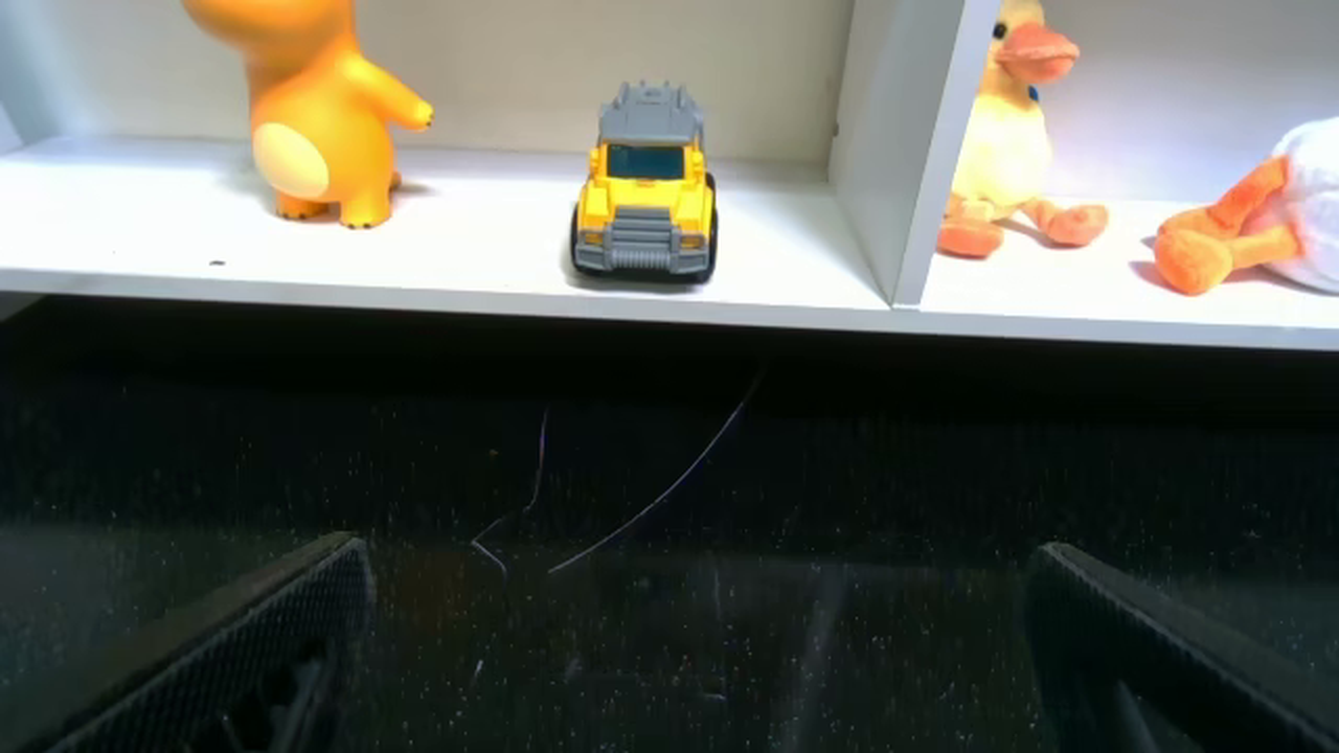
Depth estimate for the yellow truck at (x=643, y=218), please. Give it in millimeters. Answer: I'd say 271 mm.
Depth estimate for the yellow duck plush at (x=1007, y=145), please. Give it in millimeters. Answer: I'd say 339 mm.
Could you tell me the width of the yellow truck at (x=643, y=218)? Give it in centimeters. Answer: Around 5.3 cm across.
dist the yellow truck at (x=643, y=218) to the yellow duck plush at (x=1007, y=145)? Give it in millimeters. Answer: 201 mm or so.
